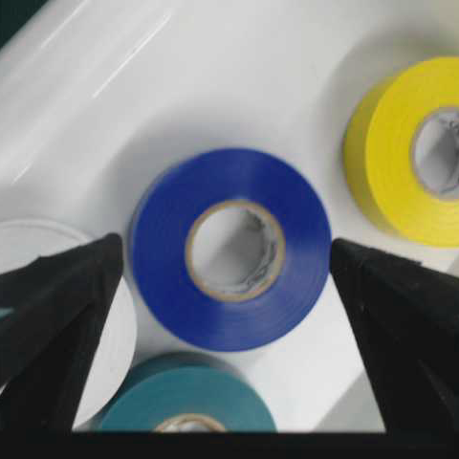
the blue tape @ 219,176 width - 0.075 m
the white roll @ 7,246 / the blue tape @ 219,176 distance - 0.078 m
